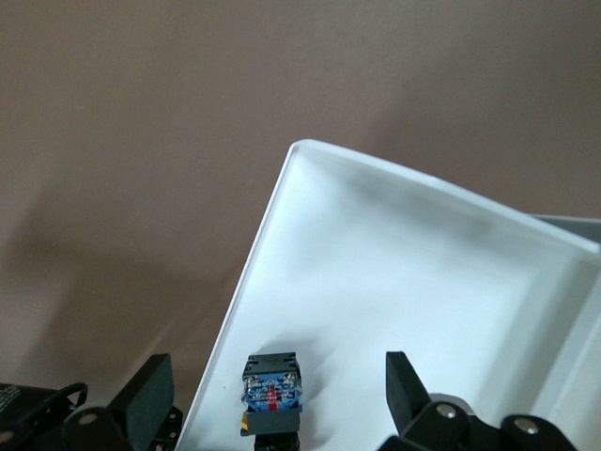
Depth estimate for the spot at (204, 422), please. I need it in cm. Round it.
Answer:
28 centimetres
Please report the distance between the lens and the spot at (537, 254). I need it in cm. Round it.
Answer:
24 centimetres
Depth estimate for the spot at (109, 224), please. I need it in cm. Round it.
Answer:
40 centimetres
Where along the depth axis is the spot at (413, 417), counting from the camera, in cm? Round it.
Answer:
11 centimetres
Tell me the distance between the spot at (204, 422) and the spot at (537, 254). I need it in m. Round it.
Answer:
0.27 metres
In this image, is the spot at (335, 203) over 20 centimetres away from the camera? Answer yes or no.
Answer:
yes
